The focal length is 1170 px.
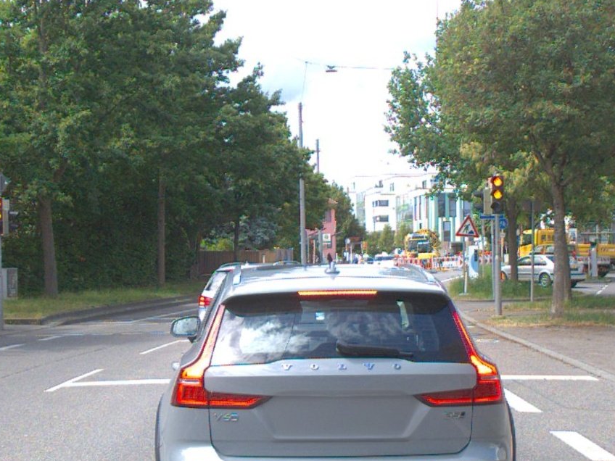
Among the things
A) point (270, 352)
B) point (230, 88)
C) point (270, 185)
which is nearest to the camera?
point (270, 352)

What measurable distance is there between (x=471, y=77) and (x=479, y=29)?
937 millimetres

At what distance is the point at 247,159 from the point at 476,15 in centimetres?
2441

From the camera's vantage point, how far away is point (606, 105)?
75.1ft

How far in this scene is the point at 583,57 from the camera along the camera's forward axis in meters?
22.8

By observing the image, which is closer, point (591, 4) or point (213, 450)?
point (213, 450)

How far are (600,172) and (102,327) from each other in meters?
13.2

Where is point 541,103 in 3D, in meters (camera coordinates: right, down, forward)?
(4.64, -2.41, 23.55)

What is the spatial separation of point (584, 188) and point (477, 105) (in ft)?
12.0

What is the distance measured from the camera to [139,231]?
5768 centimetres

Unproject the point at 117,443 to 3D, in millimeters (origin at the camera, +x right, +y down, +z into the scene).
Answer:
(-1653, 1767, 10098)

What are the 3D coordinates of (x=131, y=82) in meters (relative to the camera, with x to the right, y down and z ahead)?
(-5.18, -4.14, 34.36)

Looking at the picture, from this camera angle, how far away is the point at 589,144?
27.1 meters

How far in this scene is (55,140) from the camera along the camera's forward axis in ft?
111

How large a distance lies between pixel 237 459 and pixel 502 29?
782 inches

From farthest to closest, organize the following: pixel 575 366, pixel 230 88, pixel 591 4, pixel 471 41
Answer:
pixel 230 88, pixel 471 41, pixel 591 4, pixel 575 366

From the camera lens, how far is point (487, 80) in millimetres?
24464

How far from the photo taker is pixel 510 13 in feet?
79.1

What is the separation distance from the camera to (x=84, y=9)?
123 feet

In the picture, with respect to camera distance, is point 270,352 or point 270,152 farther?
point 270,152

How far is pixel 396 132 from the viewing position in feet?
133

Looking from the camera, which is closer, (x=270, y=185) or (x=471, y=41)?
(x=471, y=41)

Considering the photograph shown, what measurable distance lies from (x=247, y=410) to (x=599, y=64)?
18.7 meters
